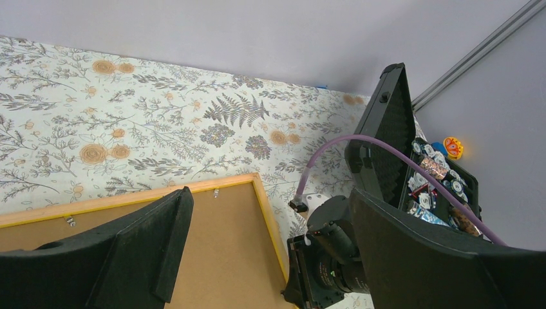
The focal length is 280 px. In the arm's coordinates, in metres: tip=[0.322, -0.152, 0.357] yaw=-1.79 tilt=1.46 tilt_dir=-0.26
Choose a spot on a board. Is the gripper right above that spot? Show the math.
Board: at (234, 264)
Spot straight below the gripper: (188, 285)
Error right in the picture ≈ 0.066 m
Error up in the picture ≈ 0.037 m
Picture right, in the arm's axes = (cos(yaw), sin(yaw)) = (cos(-1.79), sin(-1.79)) = (-0.217, -0.976)
Picture up, in the arm's axes = (-sin(yaw), cos(yaw)) = (0.976, -0.217)
Move = error right × picture right + error up × picture up = 0.066 × (-0.217, -0.976) + 0.037 × (0.976, -0.217) = (0.022, -0.072) m
New position = tip + move = (0.322, -0.152) + (0.022, -0.072) = (0.344, -0.224) m
Length of the move = √(0.022² + (-0.072)²) = 0.075 m
Lined up (within 0.02 m)? 0.075 ≥ 0.02, so no
